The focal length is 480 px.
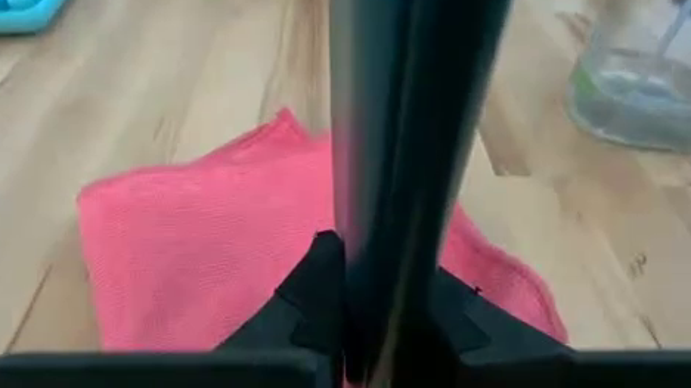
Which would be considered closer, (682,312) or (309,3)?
(682,312)

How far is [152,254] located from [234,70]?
0.17 meters

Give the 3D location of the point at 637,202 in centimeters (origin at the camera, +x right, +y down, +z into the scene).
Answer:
(15.2, 0.4, 25.7)

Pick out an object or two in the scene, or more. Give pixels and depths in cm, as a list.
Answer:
- cloth (200,254): 21.0 cm

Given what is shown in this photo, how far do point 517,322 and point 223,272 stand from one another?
15.8cm

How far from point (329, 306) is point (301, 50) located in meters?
0.31

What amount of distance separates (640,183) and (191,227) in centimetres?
23.9

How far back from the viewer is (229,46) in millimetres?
351

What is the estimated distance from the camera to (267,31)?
0.37 m

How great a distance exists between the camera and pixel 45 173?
246 mm

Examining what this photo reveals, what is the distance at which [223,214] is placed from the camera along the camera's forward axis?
22.7 cm

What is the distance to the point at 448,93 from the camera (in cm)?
5.2

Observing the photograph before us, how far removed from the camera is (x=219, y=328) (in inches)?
7.37

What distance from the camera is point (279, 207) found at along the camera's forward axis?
0.761 feet

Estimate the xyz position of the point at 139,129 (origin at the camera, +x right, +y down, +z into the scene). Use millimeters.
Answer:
(-123, -39, 277)

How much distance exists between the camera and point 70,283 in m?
0.20

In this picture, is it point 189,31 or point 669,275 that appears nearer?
point 669,275

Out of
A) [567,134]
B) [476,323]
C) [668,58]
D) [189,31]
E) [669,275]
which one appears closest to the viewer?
[476,323]
